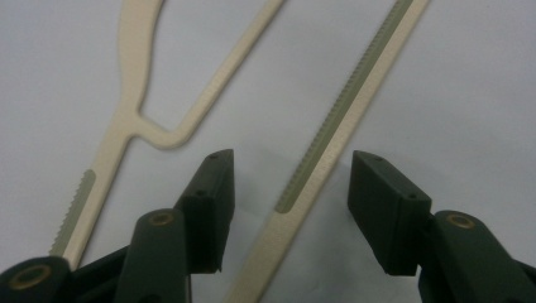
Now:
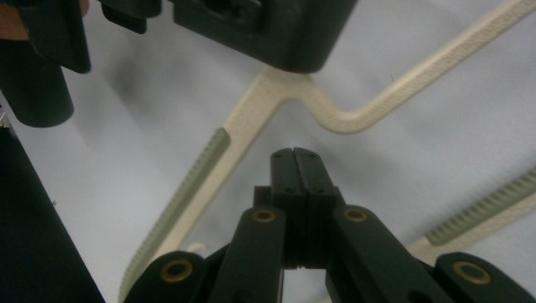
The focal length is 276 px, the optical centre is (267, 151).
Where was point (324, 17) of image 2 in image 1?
moved
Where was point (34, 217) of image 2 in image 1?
out of view
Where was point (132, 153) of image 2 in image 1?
out of view
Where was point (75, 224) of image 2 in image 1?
out of view
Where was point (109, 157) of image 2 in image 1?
out of view
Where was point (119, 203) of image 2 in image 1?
out of view
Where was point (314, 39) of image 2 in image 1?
moved
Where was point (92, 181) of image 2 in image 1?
out of view
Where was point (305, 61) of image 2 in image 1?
moved
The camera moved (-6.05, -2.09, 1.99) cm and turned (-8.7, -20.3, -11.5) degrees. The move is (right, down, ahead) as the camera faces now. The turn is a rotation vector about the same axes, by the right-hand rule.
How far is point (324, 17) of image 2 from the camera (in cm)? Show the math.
Same point in image 1: it moved, so can't triangulate
Depth by eye ≈ 6.1 cm
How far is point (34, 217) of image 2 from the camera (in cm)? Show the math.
Same point in image 1: out of view, so can't triangulate
Depth by eye ≈ 20.4 cm
